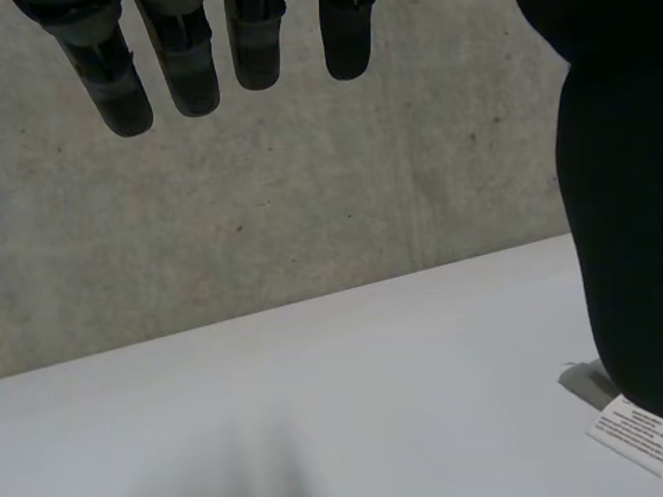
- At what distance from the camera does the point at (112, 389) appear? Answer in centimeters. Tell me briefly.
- About 49.6 cm.
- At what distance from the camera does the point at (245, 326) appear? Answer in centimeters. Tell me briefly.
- About 60.1 cm.
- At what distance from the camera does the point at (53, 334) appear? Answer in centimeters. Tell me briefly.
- About 60.1 cm.
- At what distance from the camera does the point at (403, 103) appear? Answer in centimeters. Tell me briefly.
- About 66.4 cm.
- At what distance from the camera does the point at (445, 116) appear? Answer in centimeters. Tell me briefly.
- About 67.8 cm.
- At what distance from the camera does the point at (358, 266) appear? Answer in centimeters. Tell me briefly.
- About 67.4 cm.
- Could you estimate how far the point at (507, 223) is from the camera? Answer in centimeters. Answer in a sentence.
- The camera is 71.6 cm from the point at (507, 223).
